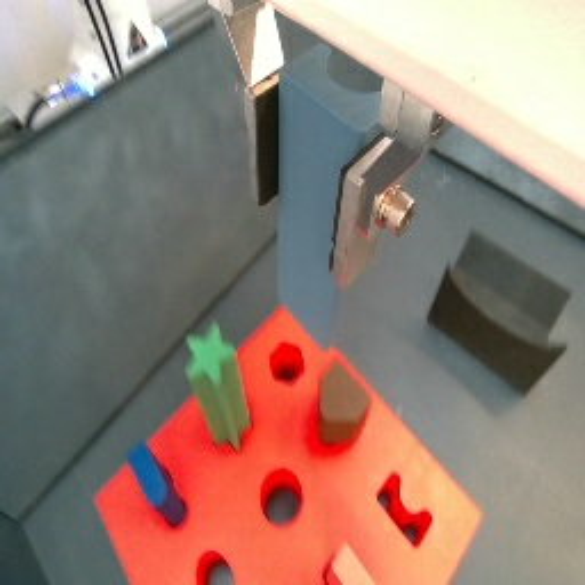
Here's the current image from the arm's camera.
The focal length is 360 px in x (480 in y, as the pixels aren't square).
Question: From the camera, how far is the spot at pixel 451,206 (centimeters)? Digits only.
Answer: 52

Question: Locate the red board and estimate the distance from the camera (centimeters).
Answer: 346,469, 31 cm

